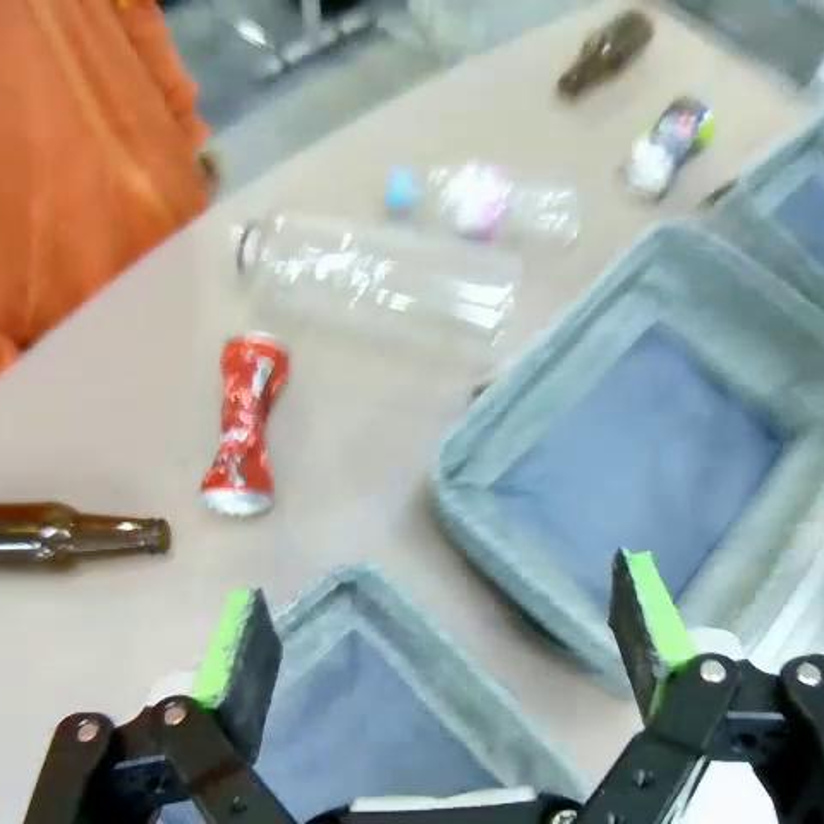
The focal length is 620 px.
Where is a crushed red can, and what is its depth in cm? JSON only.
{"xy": [244, 424], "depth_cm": 42.4}
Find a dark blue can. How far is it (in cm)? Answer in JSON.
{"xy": [672, 143], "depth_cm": 53.6}
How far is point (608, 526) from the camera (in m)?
0.440
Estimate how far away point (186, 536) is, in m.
0.436
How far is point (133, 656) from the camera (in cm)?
40.1
